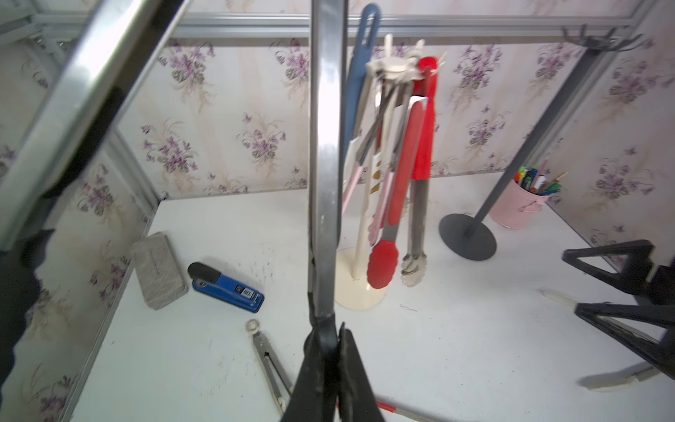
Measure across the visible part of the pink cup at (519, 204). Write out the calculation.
Real span: about 10.5 cm
Edges: (504, 226), (528, 192)
Apparent span = sqrt((528 - 504)^2 + (226 - 192)^2) = 42 px
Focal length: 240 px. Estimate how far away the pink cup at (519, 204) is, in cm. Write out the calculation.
Depth = focal length * real span / apparent span = 240 * 10.5 / 42 = 60.0 cm
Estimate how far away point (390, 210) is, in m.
0.254
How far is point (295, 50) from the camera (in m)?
0.491
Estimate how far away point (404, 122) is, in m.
0.231
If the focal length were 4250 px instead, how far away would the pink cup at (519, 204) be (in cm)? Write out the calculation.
Depth = focal length * real span / apparent span = 4250 * 10.5 / 42 = 1062.5 cm
